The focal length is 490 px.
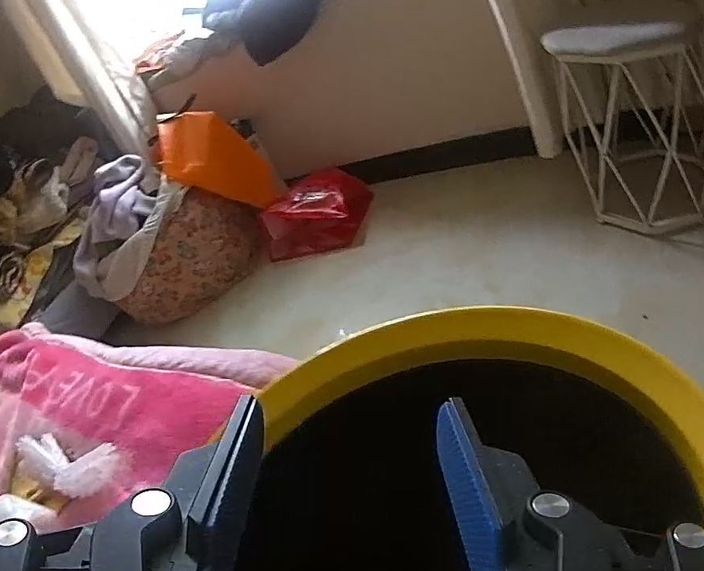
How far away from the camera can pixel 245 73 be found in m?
1.501

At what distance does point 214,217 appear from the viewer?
1504mm

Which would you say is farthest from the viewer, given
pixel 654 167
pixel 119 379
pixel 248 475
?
pixel 654 167

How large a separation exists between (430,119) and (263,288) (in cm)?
72.2

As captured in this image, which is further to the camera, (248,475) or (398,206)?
(398,206)

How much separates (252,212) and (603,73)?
1.167m

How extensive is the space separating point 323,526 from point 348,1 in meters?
1.325

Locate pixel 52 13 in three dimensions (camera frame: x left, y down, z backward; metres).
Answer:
(1.119, -1.023, -1.365)

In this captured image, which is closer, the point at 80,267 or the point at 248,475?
the point at 248,475

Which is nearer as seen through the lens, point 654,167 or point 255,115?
point 654,167

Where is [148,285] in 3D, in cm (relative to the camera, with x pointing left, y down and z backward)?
(64.0, -0.1, -145.2)

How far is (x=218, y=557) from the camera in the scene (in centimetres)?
7.4

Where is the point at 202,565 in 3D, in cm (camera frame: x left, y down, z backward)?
(2.5, 4.6, -6.8)

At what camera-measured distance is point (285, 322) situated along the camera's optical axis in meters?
1.297

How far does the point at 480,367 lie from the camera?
241 mm

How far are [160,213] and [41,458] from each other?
3.781 ft

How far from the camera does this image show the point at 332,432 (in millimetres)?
261

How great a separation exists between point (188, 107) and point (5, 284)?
2.994 feet

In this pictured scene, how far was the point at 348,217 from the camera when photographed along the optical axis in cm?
146.7

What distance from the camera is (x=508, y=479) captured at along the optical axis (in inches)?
3.40

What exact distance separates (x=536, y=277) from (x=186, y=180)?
3.420ft

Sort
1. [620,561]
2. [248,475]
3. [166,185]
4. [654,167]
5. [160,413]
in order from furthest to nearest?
[166,185]
[654,167]
[160,413]
[248,475]
[620,561]

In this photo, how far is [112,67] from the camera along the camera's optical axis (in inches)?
62.92
